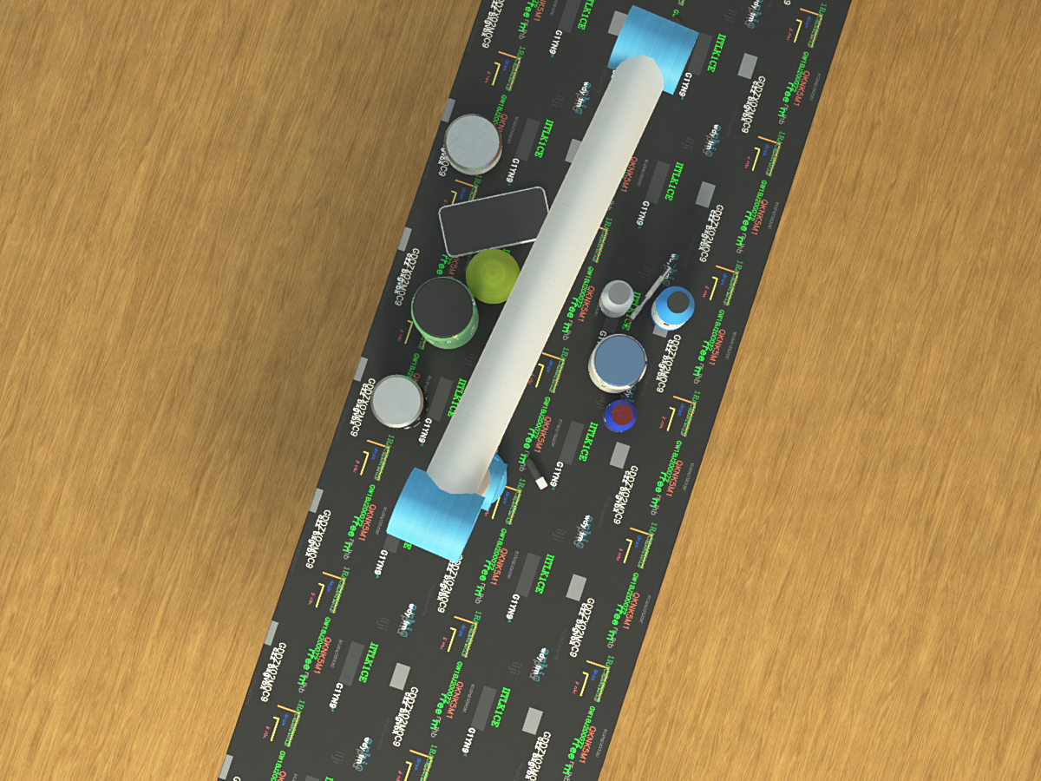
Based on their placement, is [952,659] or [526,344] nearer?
[526,344]

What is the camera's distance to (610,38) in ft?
7.12

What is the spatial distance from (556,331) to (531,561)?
337 millimetres

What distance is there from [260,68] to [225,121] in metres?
0.14

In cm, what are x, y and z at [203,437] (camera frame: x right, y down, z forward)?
(-67.0, 10.0, 308.7)

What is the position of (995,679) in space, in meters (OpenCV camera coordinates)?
(0.994, 0.603, 3.054)

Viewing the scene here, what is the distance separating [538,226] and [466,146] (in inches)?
6.20

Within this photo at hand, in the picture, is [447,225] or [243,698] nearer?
[447,225]

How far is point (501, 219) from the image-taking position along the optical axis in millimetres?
2149

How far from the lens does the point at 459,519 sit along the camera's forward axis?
4.491 feet

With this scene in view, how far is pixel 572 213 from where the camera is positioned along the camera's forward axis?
1.45 meters

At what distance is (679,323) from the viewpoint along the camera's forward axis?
205.3 centimetres

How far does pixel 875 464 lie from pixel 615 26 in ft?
4.25

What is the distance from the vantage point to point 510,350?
4.638 feet

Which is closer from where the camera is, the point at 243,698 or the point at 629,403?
the point at 629,403

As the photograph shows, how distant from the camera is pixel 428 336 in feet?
6.61

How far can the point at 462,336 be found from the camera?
2031mm
